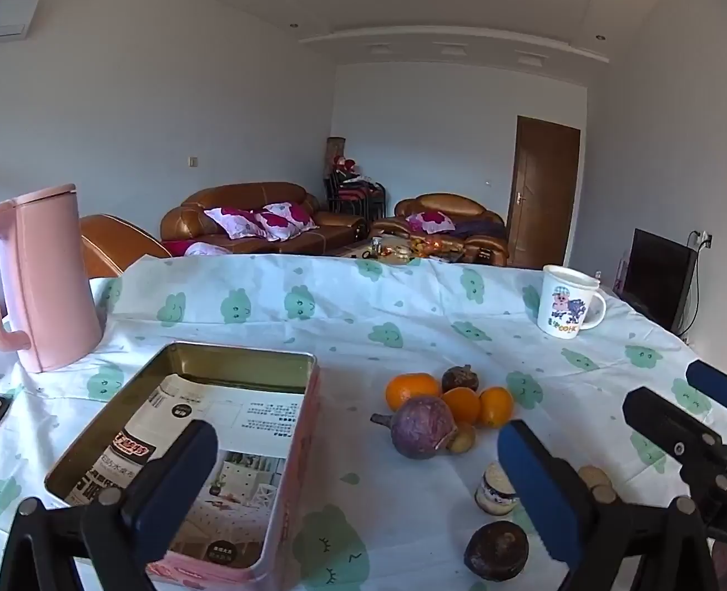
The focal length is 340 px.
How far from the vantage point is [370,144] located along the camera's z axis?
4.522m

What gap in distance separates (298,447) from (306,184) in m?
4.455

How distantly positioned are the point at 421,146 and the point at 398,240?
7.611ft

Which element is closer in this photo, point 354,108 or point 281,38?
point 281,38

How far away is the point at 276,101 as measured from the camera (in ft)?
11.139

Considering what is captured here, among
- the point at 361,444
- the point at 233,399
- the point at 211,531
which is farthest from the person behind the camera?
the point at 233,399

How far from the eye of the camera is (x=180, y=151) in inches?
95.82

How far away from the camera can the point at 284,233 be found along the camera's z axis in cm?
282.5

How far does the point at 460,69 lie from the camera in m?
3.782

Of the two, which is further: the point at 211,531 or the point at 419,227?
the point at 419,227

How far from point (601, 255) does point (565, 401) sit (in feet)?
12.485

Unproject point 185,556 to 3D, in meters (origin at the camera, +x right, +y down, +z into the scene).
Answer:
(-0.079, 0.113, 0.100)

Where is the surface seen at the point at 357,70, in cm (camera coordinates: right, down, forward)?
(-6.6, -334.3, 422.3)

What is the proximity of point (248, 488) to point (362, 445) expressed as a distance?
0.095m

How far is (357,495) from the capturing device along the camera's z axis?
0.199 metres

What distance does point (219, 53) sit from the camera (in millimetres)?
2441

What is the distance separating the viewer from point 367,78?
422.8 cm

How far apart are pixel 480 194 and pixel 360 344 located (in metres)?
4.343

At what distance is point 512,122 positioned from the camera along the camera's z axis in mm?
3789

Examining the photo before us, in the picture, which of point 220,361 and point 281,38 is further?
point 281,38

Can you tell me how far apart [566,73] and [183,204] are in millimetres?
4647

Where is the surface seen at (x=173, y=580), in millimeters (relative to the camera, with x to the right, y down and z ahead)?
(-103, 151, 112)

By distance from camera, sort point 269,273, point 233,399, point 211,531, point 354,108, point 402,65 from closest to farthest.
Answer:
point 211,531
point 233,399
point 269,273
point 402,65
point 354,108
